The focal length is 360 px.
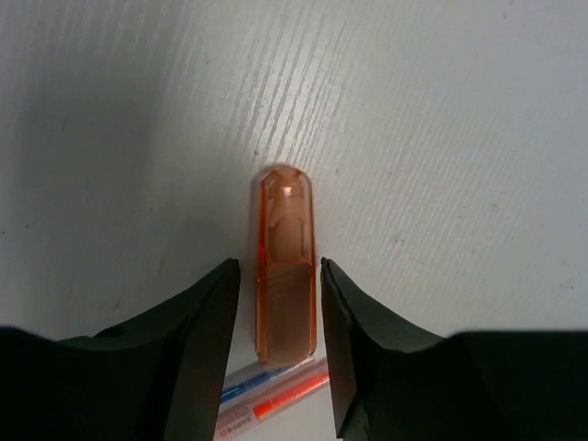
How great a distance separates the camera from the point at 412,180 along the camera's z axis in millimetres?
158

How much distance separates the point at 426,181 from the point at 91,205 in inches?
5.32

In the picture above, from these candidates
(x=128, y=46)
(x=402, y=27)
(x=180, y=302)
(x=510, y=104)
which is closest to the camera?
(x=180, y=302)

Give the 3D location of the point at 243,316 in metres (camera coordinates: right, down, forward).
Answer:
(-0.022, 0.042, 0.156)

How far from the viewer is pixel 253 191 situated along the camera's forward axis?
0.14 metres

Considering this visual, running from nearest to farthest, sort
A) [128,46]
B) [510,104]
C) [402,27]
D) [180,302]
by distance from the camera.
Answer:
[180,302] < [128,46] < [402,27] < [510,104]

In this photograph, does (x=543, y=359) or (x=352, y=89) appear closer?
(x=543, y=359)

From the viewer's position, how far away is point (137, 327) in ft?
0.25

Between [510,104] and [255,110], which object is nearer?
[255,110]

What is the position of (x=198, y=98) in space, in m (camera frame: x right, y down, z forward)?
(-0.034, -0.043, 0.127)

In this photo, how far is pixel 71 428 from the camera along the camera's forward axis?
4.2 centimetres

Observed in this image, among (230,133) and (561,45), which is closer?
(230,133)

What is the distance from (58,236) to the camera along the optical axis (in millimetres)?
128

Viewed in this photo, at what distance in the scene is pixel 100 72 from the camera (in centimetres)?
11.7

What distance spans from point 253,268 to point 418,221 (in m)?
0.08

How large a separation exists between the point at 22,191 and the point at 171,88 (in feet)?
0.20

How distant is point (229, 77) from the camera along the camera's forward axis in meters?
0.13

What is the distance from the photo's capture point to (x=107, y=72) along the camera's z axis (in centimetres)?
11.8

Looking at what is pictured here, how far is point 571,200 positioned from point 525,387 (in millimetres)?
200

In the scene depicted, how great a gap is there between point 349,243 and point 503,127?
8.7 centimetres

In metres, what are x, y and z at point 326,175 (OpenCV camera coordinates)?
(0.013, -0.018, 0.147)

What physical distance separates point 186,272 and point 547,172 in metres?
0.18

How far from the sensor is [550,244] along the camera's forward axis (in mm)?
191
